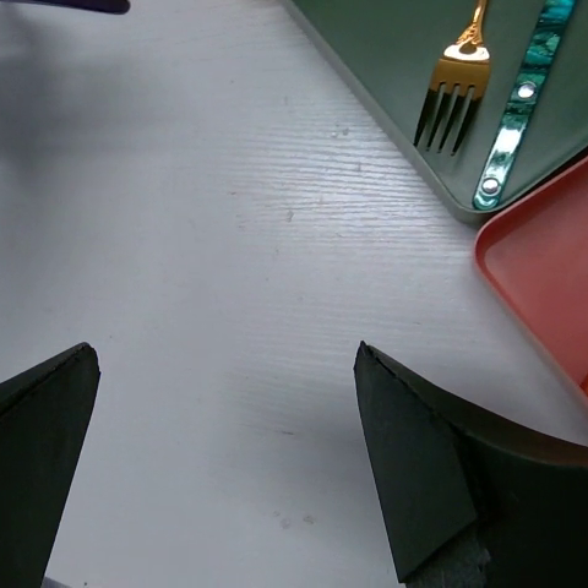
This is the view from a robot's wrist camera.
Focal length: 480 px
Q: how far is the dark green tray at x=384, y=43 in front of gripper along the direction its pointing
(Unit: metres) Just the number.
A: 0.19
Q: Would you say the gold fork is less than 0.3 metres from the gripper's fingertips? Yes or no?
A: Yes.
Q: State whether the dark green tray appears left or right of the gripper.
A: right
